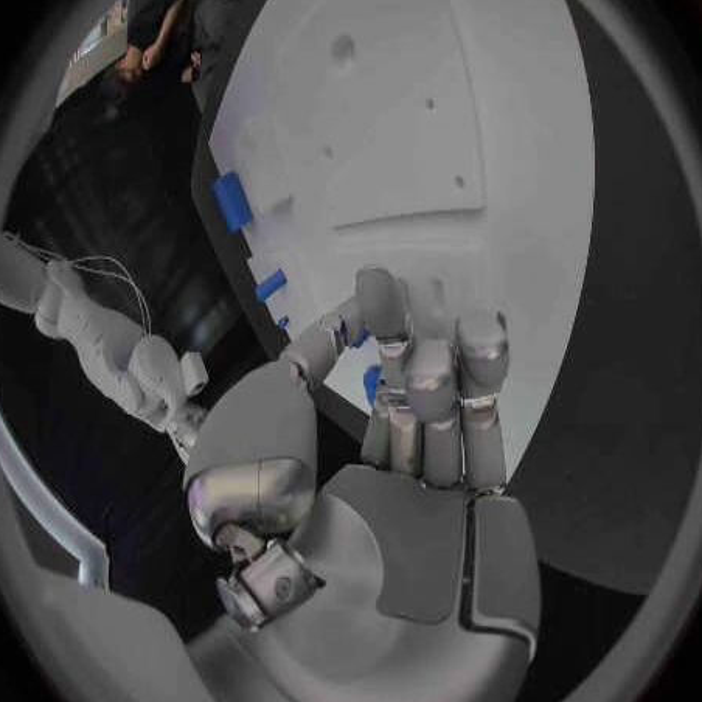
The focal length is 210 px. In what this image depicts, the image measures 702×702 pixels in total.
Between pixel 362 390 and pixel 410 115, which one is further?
pixel 362 390

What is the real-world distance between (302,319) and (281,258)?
2.62 inches

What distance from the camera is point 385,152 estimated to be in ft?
0.308

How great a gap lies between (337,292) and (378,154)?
0.109 m

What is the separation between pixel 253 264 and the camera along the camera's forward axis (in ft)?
0.932

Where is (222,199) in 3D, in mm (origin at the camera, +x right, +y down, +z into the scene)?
(-155, -145, 205)

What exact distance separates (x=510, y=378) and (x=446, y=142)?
0.415 ft

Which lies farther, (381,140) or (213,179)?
(213,179)

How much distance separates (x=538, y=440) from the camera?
0.130 meters

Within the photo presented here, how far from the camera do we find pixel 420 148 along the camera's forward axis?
0.082m

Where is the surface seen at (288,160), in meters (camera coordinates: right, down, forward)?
(-0.053, -0.126, 0.145)

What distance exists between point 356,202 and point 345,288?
2.57 inches

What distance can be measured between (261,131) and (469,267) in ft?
0.583

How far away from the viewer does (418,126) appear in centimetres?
7.5

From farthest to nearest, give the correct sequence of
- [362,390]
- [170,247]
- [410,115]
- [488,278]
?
[170,247] > [362,390] > [488,278] > [410,115]

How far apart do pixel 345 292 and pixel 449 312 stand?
0.308 ft

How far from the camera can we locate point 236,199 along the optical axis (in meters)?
0.213

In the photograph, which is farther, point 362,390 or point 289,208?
point 362,390

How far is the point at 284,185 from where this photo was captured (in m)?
0.159

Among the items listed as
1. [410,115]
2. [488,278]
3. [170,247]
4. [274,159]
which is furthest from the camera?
[170,247]

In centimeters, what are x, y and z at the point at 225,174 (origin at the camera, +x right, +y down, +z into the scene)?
(-14.8, -16.6, 19.2)

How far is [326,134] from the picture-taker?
109 millimetres

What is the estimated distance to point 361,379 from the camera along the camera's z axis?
0.879ft
